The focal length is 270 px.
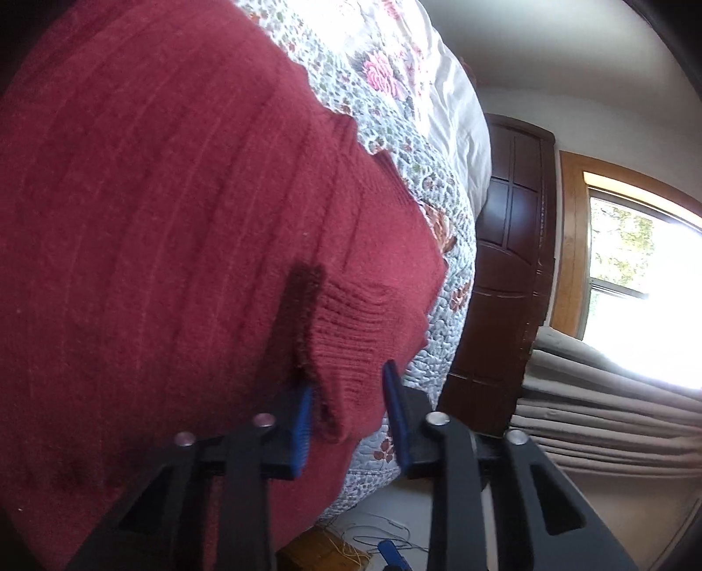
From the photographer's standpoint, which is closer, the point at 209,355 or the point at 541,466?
the point at 541,466

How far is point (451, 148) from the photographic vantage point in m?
0.69

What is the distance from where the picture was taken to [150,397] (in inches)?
2.86

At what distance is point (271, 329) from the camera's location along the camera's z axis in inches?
4.51

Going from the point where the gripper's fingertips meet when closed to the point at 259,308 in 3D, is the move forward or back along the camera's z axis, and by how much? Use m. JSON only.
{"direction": "back", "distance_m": 0.023}

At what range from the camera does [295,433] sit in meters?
0.07

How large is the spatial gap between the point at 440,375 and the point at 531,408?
56.8 cm

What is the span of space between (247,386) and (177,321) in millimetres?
44

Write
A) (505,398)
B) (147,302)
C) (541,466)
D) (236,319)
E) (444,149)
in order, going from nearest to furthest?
(541,466)
(147,302)
(236,319)
(444,149)
(505,398)

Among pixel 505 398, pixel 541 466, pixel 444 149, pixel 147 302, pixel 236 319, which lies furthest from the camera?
pixel 505 398

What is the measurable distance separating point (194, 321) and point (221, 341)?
1.4 cm

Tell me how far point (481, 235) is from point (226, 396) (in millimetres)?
1106

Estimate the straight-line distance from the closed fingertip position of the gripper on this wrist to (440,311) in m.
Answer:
0.38

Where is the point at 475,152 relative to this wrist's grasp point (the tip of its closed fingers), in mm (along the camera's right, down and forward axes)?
(435, -546, 640)

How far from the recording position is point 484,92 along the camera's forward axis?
3.934 feet

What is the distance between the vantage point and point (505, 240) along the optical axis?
0.96m

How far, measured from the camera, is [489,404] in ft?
2.87

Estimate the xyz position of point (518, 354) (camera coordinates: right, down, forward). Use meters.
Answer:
(0.639, 0.214, 0.873)

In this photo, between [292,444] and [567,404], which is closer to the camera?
[292,444]

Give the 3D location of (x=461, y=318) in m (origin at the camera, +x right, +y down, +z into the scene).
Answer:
(0.240, 0.044, 0.553)

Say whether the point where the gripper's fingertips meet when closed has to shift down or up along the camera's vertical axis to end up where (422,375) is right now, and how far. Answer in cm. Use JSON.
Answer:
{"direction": "down", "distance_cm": 11.4}

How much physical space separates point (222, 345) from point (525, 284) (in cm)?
110.0

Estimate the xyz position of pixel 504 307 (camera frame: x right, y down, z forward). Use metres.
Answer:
(0.591, 0.036, 0.921)

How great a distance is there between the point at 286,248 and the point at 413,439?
9.0cm

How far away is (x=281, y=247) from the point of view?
0.11 meters

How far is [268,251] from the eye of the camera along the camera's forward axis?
10.7 centimetres

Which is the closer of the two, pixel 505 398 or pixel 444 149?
pixel 444 149
